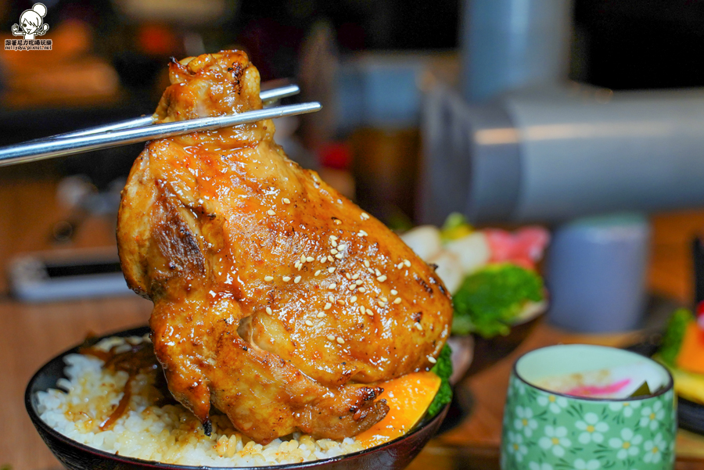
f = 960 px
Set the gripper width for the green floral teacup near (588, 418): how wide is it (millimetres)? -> 65 mm
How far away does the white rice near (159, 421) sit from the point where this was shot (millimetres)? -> 354 mm
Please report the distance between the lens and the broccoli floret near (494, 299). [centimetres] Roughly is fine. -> 49 cm
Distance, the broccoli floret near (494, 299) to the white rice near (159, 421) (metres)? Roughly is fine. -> 0.20 m
